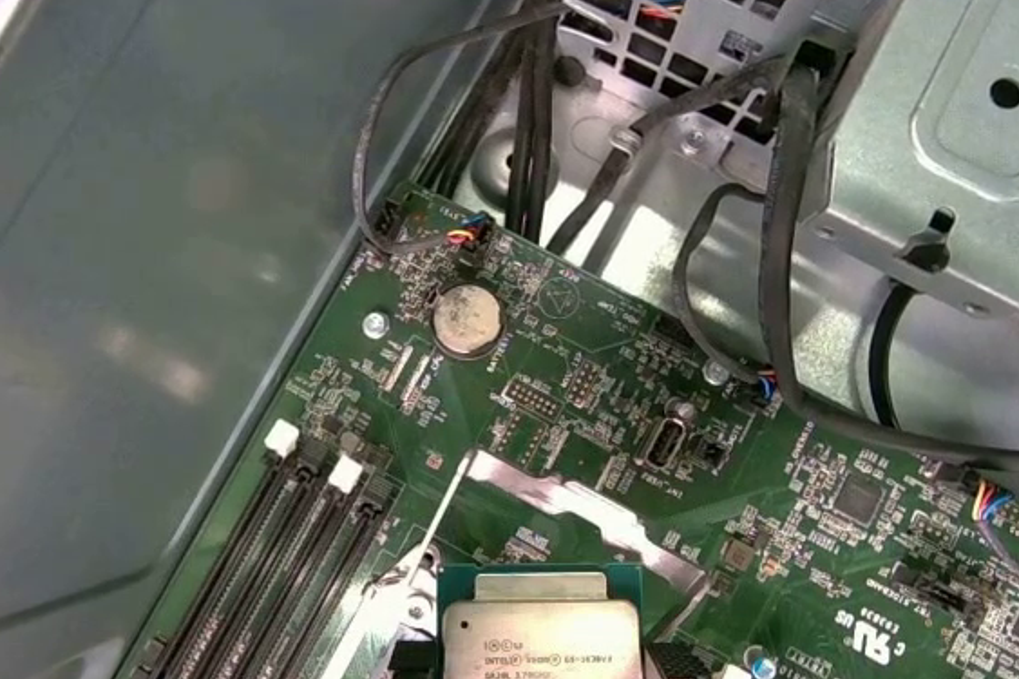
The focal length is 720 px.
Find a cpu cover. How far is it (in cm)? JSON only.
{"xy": [563, 498], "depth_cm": 20.4}
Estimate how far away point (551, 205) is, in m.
0.233
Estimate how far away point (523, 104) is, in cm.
22.7
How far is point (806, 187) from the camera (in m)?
0.139
